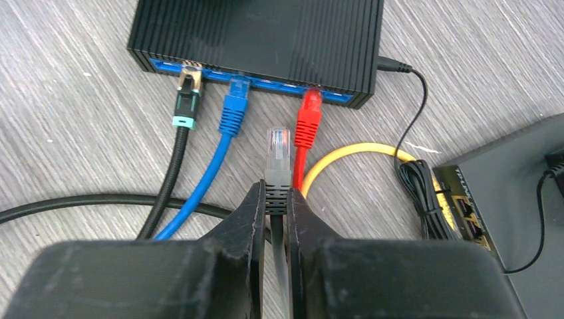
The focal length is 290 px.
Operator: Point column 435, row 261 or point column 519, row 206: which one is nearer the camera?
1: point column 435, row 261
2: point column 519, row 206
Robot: 1
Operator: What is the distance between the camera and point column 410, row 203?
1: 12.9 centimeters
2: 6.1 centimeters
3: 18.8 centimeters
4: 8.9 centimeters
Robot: 3
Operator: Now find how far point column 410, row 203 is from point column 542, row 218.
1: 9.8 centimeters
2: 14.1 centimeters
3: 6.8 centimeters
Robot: 3
